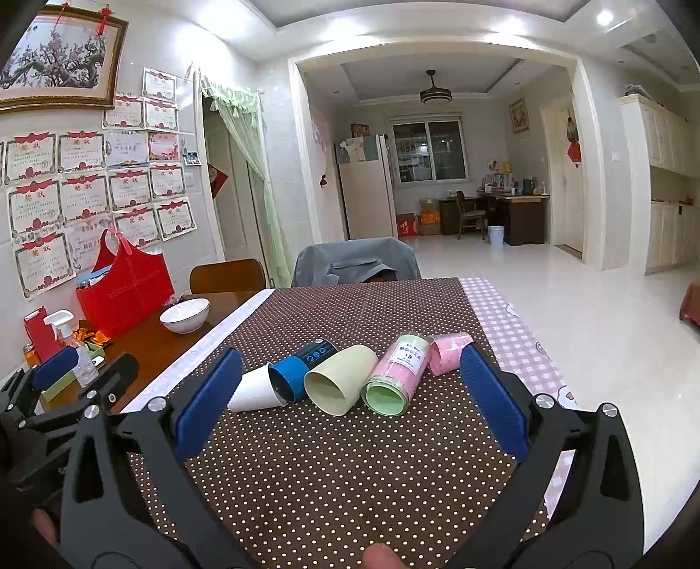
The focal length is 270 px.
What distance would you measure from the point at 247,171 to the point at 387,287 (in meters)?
2.161

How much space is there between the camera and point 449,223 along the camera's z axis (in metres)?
4.487

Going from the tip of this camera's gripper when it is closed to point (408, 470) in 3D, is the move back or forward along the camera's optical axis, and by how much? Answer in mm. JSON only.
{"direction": "forward", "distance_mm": 120}

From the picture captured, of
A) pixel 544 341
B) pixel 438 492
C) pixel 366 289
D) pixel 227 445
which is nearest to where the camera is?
pixel 438 492

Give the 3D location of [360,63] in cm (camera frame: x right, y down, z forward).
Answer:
(12.7, -268.8, 269.2)

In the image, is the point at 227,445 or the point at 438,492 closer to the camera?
the point at 438,492

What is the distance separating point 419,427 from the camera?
313mm

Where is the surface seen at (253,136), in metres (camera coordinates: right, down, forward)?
(-0.871, -1.232, 2.100)

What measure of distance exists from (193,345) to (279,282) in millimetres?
2141

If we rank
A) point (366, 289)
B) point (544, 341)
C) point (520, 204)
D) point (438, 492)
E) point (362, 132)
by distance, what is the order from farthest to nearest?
point (362, 132) → point (520, 204) → point (544, 341) → point (366, 289) → point (438, 492)

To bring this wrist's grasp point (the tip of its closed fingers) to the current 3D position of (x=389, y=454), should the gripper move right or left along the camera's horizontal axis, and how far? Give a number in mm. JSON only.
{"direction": "right", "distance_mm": 47}

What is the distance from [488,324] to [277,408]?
446mm

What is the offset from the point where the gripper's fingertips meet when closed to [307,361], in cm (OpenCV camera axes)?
(-6.8, 10.1, 27.3)

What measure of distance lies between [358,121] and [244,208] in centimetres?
314.0

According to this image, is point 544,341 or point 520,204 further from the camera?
point 520,204

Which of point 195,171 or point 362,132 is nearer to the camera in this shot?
point 195,171

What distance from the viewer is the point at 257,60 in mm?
2019

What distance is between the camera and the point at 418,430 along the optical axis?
1.019 feet

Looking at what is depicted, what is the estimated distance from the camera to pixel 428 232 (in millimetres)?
4773

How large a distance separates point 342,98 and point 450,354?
450.2 cm

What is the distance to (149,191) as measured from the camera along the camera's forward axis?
1.072 metres

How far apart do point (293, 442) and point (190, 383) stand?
0.308 metres

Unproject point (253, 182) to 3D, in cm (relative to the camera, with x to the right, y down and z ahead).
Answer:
(-93.9, -88.0, 239.3)

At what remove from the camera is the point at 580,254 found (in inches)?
105.88

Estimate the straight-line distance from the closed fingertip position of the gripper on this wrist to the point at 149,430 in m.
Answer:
0.098

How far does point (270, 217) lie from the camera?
2476 mm

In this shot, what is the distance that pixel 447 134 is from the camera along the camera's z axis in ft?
14.124
